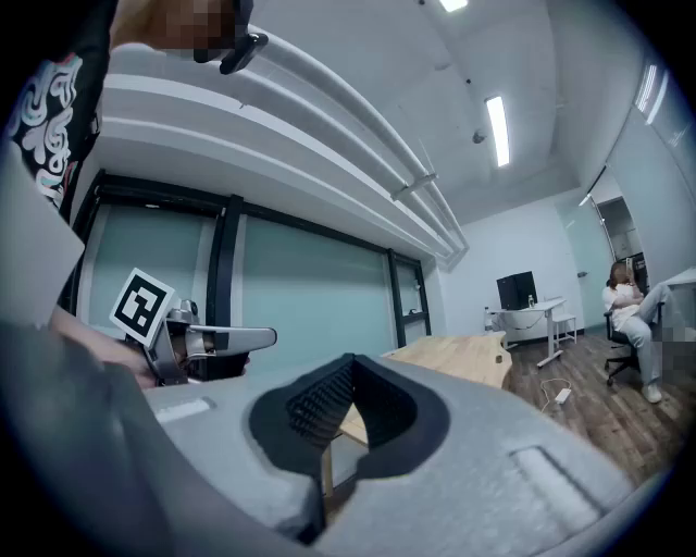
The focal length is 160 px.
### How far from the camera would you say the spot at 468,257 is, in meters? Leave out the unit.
3.055

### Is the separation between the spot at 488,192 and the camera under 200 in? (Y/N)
Y

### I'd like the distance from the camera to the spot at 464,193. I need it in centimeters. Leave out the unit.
316.7

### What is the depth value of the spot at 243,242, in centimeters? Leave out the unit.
94.4

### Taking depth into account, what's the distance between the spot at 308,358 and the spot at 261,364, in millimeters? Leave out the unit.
332

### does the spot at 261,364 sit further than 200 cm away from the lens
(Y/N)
N

